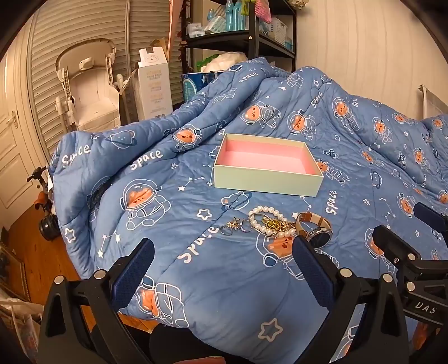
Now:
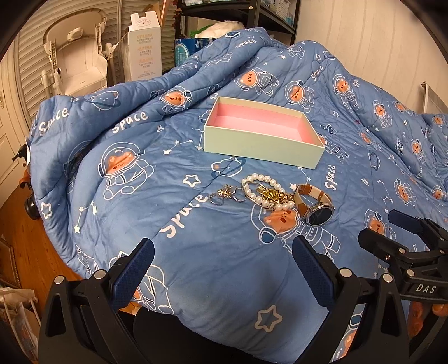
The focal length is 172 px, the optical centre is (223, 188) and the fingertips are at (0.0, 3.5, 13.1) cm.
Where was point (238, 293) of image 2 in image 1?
[244, 309]
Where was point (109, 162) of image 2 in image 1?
[130, 196]
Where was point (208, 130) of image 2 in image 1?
[218, 169]
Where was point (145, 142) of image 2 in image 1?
[161, 179]
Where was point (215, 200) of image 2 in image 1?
[225, 231]
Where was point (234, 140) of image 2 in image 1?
[241, 177]
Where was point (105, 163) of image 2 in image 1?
[127, 198]
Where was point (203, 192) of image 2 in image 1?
[215, 224]
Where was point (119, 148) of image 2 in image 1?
[138, 184]
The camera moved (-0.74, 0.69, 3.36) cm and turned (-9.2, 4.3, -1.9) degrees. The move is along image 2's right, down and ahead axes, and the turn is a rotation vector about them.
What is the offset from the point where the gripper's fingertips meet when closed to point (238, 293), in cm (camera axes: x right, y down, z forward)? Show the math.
Match in image 1: (244, 309)
Lens distortion: too large to triangulate
Estimated depth ≈ 13.4 cm
Right of the camera ≈ 1.3 cm
Down from the camera ≈ 9.5 cm
Offset = (right, down, depth) - fingertips = (1.3, 9.5, 13.4) - (0.0, 3.5, 13.1) = (1.3, 6.0, 0.3) cm
Would the fingertips close on that exact spot? no
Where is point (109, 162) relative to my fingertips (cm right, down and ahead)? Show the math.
Match in image 1: (130, 196)
Lens distortion: too large to triangulate
Estimated depth ≈ 21.5 cm
Right of the camera ≈ -17.1 cm
Down from the camera ≈ -4.0 cm
Offset = (right, down, depth) - fingertips = (-17.1, -4.0, 21.5) - (0.0, 3.5, 13.1) = (-17.1, -7.5, 8.4) cm
Would the fingertips close on that exact spot? no
